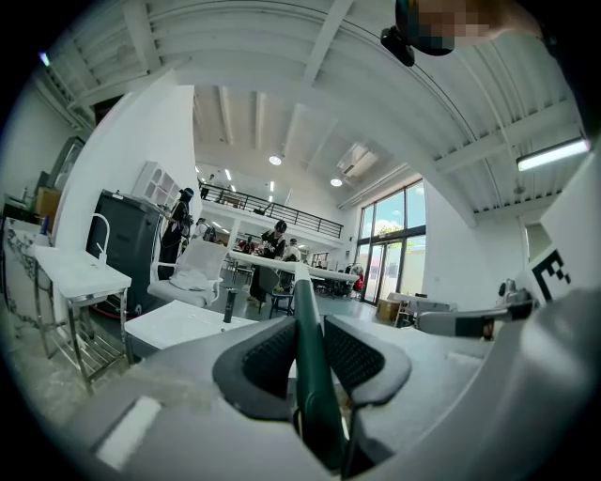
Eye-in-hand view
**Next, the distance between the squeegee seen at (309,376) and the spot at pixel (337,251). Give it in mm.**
My estimate is 6890 mm.

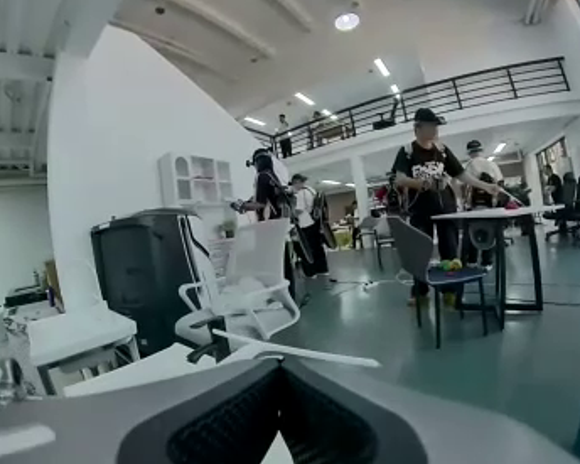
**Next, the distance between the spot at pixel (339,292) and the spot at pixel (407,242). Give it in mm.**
My estimate is 1489 mm.

